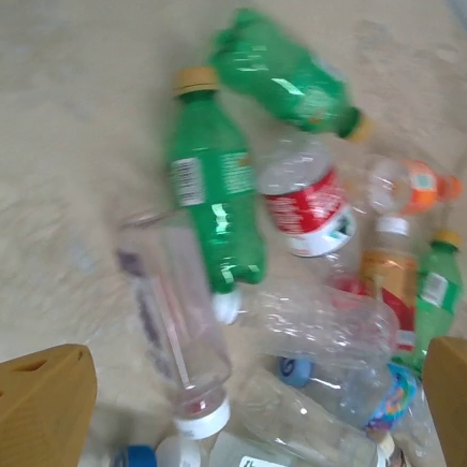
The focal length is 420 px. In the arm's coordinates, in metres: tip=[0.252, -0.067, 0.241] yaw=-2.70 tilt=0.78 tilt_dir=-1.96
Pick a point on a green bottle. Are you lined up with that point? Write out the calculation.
Green bottle: pixel (214, 193)
Spot straight below the gripper: (54, 266)
Offset right in the image ≈ 0.088 m
Offset up in the image ≈ 0.050 m
Image right, in the arm's axes = (cos(yaw), sin(yaw)) = (cos(-2.70), sin(-2.70)) = (-0.904, -0.427)
Image up, in the arm's axes = (-sin(yaw), cos(yaw)) = (0.427, -0.904)
Move = offset right × image right + offset up × image up = 0.088 × (-0.904, -0.427) + 0.050 × (0.427, -0.904) = (-0.058, -0.083) m
Goal = tip + move = (0.252, -0.067) + (-0.058, -0.083) = (0.194, -0.150) m
Length of the move = √((-0.058)² + (-0.083)²) = 0.101 m
Lined up (within 0.02 m)? 0.101 ≥ 0.02, so no
